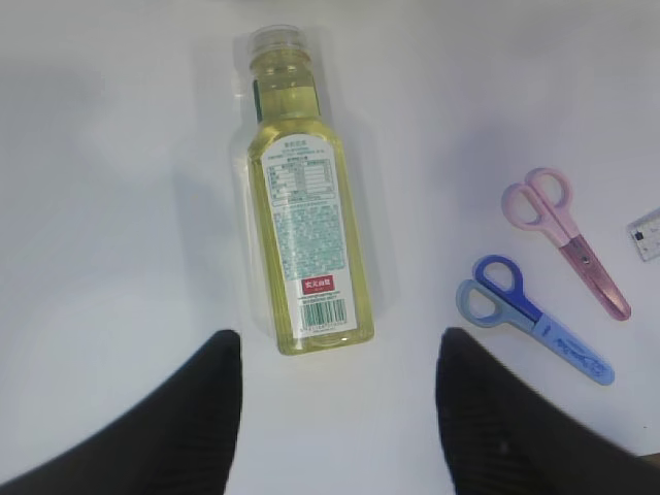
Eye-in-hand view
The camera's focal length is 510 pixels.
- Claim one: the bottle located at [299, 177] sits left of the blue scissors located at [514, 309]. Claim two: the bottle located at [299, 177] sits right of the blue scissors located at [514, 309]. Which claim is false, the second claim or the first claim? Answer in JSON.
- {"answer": "the second claim"}
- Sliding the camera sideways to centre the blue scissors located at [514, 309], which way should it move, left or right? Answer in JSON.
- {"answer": "right"}
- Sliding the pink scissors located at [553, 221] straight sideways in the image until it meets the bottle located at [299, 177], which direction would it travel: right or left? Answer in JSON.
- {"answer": "left"}
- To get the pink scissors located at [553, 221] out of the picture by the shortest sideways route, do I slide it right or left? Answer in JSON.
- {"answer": "right"}
